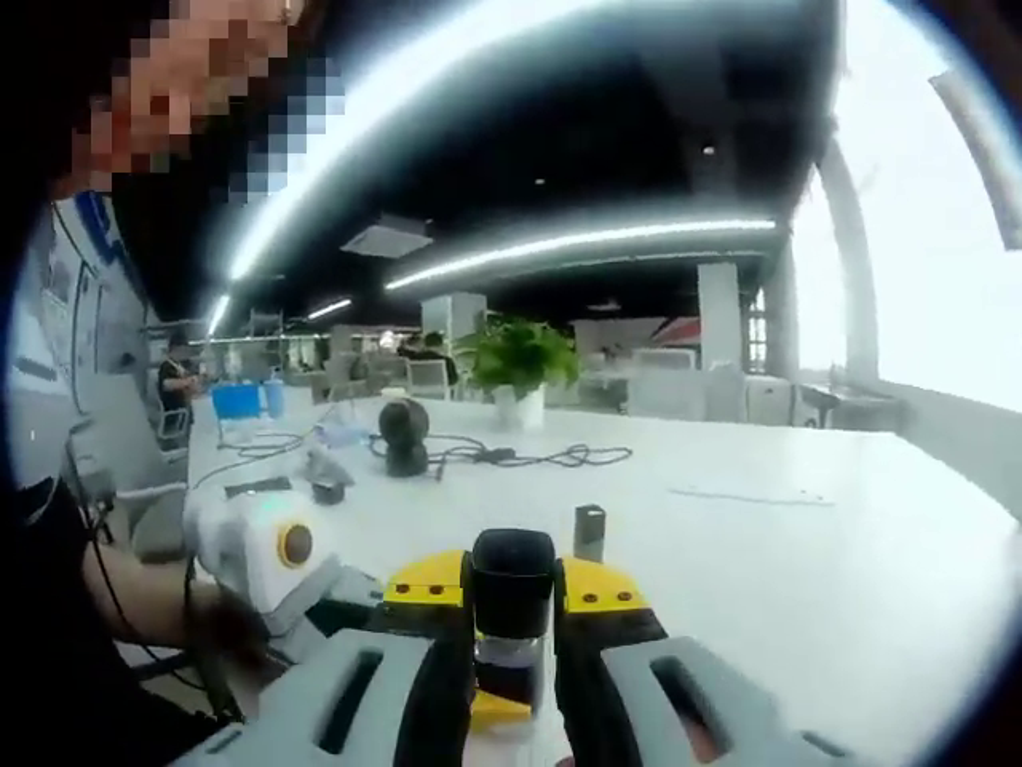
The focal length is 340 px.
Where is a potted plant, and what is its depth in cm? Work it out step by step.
Position in the image: (516, 355)
Edge pixels: (487, 393), (561, 334)
Apparent span = sqrt((561 - 487)**2 + (393 - 334)**2) = 95 px
Real span ~ 25.1 cm
Distance = focal length * real span / apparent span = 340 * 25.1 / 95 = 89.8 cm
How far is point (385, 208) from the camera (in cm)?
287.1
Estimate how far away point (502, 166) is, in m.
2.394
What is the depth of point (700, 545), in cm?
32.1
